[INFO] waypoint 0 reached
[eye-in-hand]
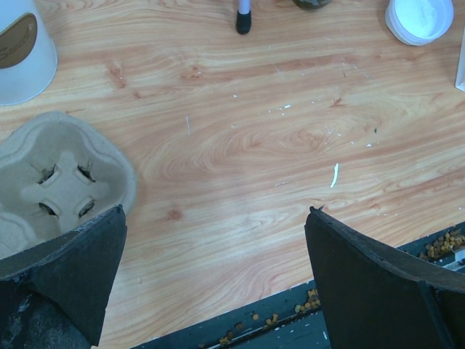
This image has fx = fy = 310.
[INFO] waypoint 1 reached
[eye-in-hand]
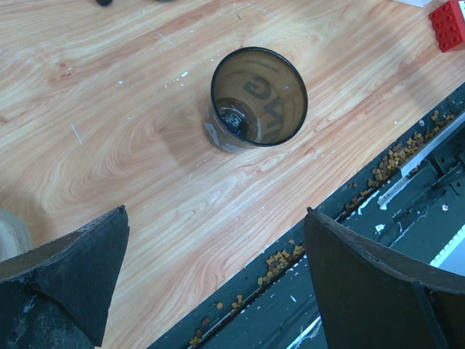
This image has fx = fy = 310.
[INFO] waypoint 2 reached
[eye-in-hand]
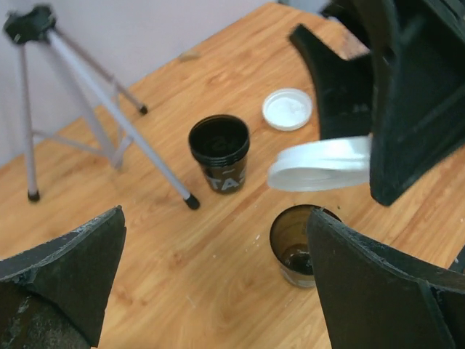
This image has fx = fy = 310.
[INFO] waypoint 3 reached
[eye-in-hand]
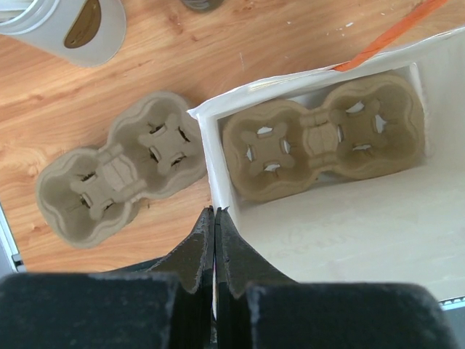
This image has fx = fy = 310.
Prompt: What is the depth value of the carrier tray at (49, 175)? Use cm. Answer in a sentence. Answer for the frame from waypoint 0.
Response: Measured from the camera, the carrier tray at (49, 175) is 27.7 cm away.

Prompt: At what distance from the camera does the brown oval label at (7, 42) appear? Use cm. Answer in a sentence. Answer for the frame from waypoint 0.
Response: The estimated depth of the brown oval label at (7, 42) from the camera is 23.9 cm.

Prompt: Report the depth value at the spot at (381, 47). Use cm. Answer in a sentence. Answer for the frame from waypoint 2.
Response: The camera sees the spot at (381, 47) at a depth of 15.8 cm.

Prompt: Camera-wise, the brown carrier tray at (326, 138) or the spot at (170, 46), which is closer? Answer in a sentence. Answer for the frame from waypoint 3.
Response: Measured from the camera, the closer of the brown carrier tray at (326, 138) and the spot at (170, 46) is the brown carrier tray at (326, 138).

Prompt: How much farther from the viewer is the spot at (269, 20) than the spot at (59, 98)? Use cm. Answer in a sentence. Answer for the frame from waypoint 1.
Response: From the camera, the spot at (269, 20) is more distant than the spot at (59, 98) by 9.2 cm.

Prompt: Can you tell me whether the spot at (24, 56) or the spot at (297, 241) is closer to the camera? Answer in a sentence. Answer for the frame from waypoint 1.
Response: Between the spot at (24, 56) and the spot at (297, 241), the one that comes first in depth is the spot at (24, 56).

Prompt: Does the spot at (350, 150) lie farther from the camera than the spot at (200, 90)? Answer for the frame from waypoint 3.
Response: no

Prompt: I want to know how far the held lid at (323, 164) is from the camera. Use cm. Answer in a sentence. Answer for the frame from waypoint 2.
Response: The held lid at (323, 164) has a depth from the camera of 18.2 cm.

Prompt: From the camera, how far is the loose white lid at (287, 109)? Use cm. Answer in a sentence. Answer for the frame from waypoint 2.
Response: The distance from the camera to the loose white lid at (287, 109) comes out to 61.6 cm.

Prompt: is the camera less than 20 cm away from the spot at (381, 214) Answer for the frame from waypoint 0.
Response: no

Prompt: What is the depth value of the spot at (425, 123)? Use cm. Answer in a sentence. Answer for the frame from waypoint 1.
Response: The distance from the camera to the spot at (425, 123) is 47.0 cm.

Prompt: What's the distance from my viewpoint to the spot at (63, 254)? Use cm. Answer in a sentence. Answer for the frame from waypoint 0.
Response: The spot at (63, 254) appears at a camera distance of 8.6 cm.

